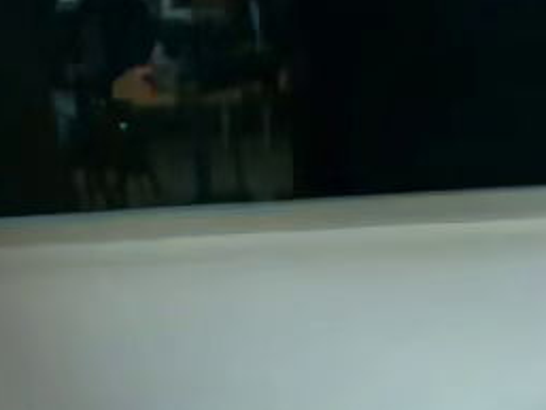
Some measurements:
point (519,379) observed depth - 61.4 cm
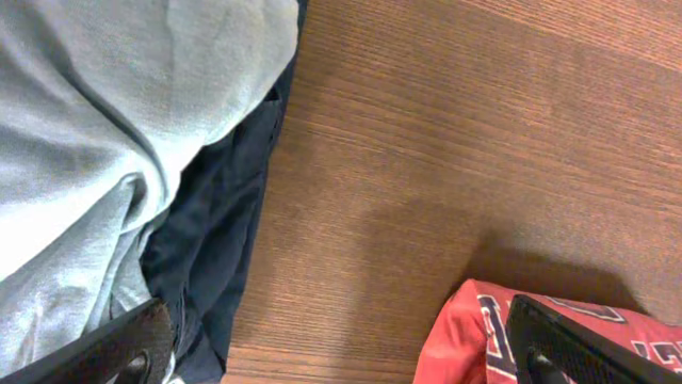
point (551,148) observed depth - 24.0 cm
